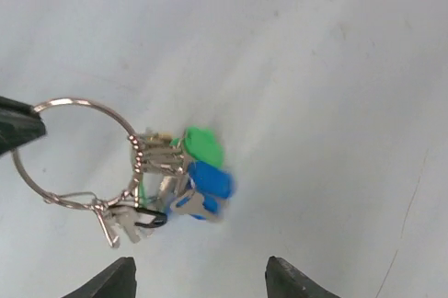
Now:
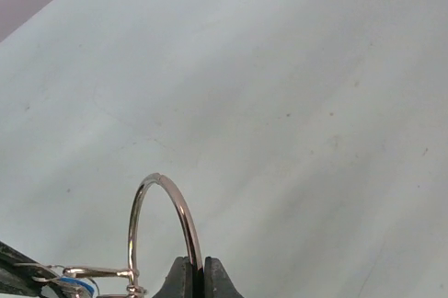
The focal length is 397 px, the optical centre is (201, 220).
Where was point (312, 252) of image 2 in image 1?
[335, 183]
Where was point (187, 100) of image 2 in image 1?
[152, 29]
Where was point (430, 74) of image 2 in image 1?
out of view
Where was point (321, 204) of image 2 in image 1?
[337, 119]
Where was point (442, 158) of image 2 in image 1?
out of view
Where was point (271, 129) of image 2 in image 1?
[259, 37]
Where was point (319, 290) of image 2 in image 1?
[352, 229]
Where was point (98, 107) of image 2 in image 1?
[56, 64]
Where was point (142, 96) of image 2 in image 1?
[100, 37]
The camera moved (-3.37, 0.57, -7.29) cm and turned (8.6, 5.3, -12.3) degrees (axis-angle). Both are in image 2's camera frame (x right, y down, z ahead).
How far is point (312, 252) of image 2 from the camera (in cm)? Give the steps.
Match in image 1: (335, 183)
Lens distortion: small
With the camera's turn undone = (335, 183) rotated by (-8.6, -5.3, 12.3) degrees = (294, 267)
Parallax in x = 294 - 312 = -18 px
Pixels from centre = 294 - 201 = 93 px
Depth = (focal length * move right - pixels from centre * move ahead) / parallax = (397 * (-3.37) - 93 * (-7.29)) / (-18) = (-1337.89 - (-677.97)) / (-18) = -659.92 / (-18) = 36.7 cm
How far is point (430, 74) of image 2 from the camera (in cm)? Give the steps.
Match in image 1: out of view, so can't triangulate
Depth by eye: about 43.7 cm
